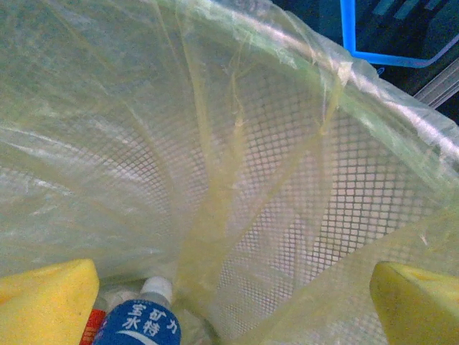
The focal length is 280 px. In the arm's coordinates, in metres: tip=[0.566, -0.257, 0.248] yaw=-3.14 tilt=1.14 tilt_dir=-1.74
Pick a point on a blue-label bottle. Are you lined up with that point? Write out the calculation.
Blue-label bottle: pixel (140, 327)
Spot straight below the gripper: (162, 331)
Gap right in the picture ≈ -0.018 m
Gap up in the picture ≈ 0.002 m
Picture right, in the arm's axes = (cos(yaw), sin(yaw)) = (cos(-3.14), sin(-3.14)) = (-1.000, -0.002)
Picture up, in the arm's axes = (-sin(yaw), cos(yaw)) = (0.002, -1.000)
Move = gap right * picture right + gap up * picture up = -0.018 * (-1.000, -0.002) + 0.002 * (0.002, -1.000) = (0.018, -0.002) m
Target = tip + move = (0.566, -0.257) + (0.018, -0.002) = (0.584, -0.259) m
Distance to move = sqrt(0.018^2 + (-0.002)^2) = 0.018 m
Lined up (within 0.02 m)? 0.018 < 0.02, so yes
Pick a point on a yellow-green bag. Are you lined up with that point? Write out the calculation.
Yellow-green bag: pixel (215, 144)
Spot straight below the gripper: (162, 331)
Gap right in the picture ≈ -0.008 m (as if seen from straight overhead; perspective puts the point's pixel right of the landing spot)
Gap up in the picture ≈ 0.061 m
Picture right, in the arm's axes = (cos(yaw), sin(yaw)) = (cos(-3.14), sin(-3.14)) = (-1.000, -0.002)
Picture up, in the arm's axes = (-sin(yaw), cos(yaw)) = (0.002, -1.000)
Move = gap right * picture right + gap up * picture up = -0.008 * (-1.000, -0.002) + 0.061 * (0.002, -1.000) = (0.008, -0.061) m
Target = tip + move = (0.566, -0.257) + (0.008, -0.061) = (0.574, -0.318) m
Distance to move = sqrt(0.008^2 + (-0.061)^2) = 0.062 m
Lined up (within 0.02 m)? 0.062 >= 0.02, so no
